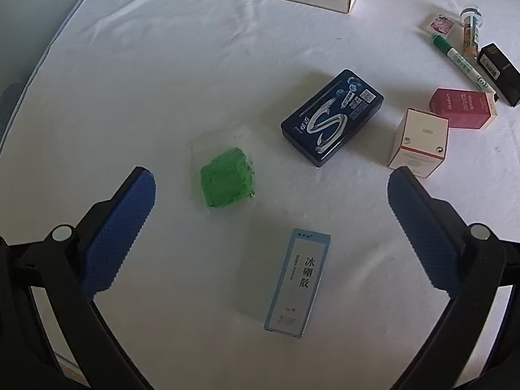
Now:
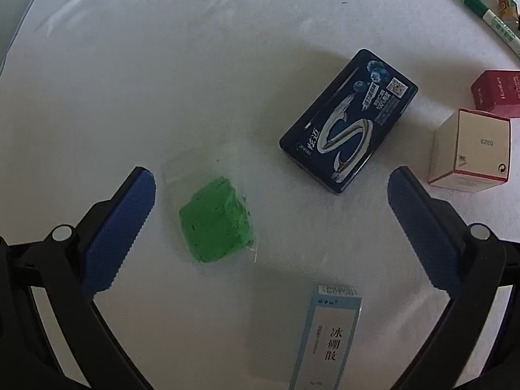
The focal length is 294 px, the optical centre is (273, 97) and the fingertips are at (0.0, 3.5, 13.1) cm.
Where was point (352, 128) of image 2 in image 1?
[332, 119]
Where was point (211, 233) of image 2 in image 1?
[223, 184]
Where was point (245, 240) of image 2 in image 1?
[249, 190]
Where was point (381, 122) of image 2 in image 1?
[353, 117]
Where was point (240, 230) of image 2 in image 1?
[246, 182]
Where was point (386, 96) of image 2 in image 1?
[359, 101]
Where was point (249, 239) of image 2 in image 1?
[252, 190]
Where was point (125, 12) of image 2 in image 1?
[164, 29]
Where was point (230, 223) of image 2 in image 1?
[239, 176]
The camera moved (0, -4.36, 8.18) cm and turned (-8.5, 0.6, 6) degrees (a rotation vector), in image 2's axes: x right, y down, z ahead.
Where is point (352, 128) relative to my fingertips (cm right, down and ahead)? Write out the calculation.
In image 1: (332, 119)
Lens distortion: small
Without the rotation = (332, 119) rotated by (8.5, -0.6, -6) degrees = (329, 69)
Disparity in y = 69 - 128 = -59 px
Pixels from centre = 69 - 97 = -28 px
Depth = (focal length * move down - pixels from centre * move ahead) / disparity = (294 * (-4.36) - (-28) * 8.18) / (-59) = (-1281.84 - (-229.04)) / (-59) = -1052.8 / (-59) = 17.8 cm
Right of the camera ≈ 5.0 cm
Down from the camera ≈ 2.0 cm
Offset = (right, down, depth) - fingertips = (5.0, 2.0, 17.8) - (0.0, 3.5, 13.1) = (5.0, -1.5, 4.7) cm
If I closed now, would that point be between the fingertips? no
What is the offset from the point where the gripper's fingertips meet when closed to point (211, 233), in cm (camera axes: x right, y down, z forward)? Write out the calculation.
In image 1: (223, 184)
Lens distortion: too large to triangulate
Estimated depth ≈ 16.7 cm
Right of the camera ≈ -3.9 cm
Down from the camera ≈ 8.5 cm
Offset = (right, down, depth) - fingertips = (-3.9, 8.5, 16.7) - (0.0, 3.5, 13.1) = (-3.9, 5.0, 3.6) cm
If I closed now, would that point be between the fingertips? no
